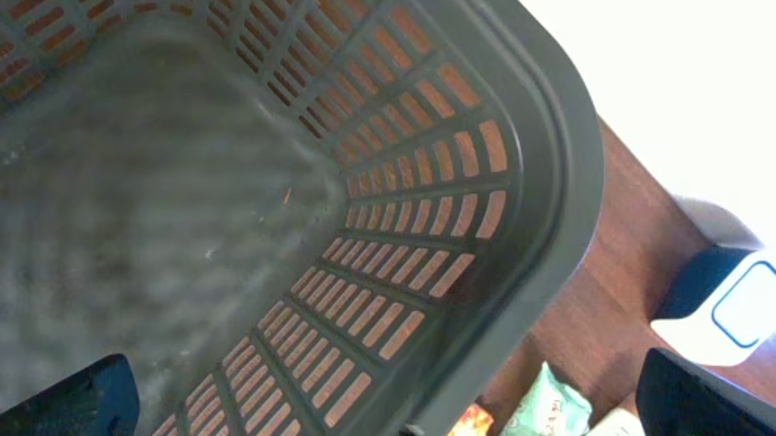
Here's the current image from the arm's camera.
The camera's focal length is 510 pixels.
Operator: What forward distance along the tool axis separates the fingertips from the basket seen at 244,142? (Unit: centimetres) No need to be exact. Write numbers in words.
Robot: thirty-three centimetres
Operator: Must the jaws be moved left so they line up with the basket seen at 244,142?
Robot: yep
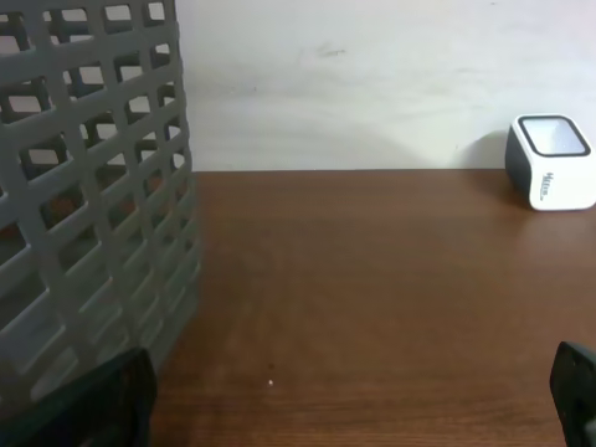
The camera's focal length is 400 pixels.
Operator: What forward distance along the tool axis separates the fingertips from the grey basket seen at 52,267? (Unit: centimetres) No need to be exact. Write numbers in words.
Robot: seven centimetres
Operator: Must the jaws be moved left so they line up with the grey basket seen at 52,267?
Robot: yep
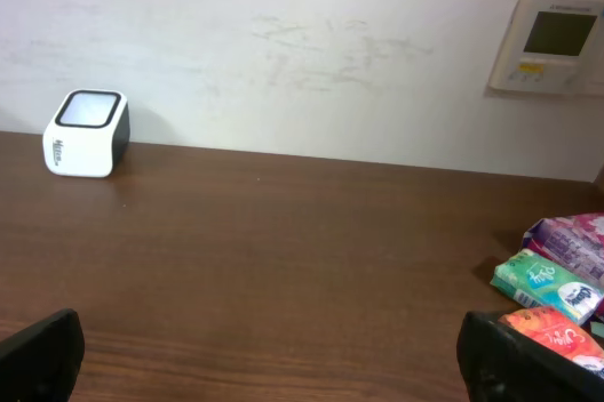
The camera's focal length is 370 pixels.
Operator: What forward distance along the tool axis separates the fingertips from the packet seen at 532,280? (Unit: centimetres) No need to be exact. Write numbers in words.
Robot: twenty-two centimetres
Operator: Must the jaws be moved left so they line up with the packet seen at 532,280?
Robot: nope
